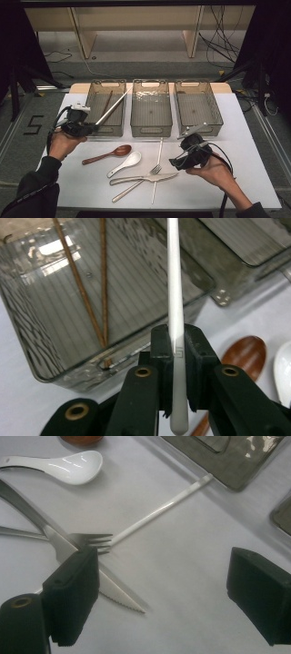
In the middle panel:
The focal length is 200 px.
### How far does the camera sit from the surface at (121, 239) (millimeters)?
It's roughly 284 mm from the lens.

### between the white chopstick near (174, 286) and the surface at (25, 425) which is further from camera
It would be the surface at (25, 425).

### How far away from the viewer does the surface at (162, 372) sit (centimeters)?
Close to 7.7 cm.

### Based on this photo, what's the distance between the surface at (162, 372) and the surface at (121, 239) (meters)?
I'd say 0.255 m.

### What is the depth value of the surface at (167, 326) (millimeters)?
117 mm.

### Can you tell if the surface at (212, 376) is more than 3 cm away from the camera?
yep

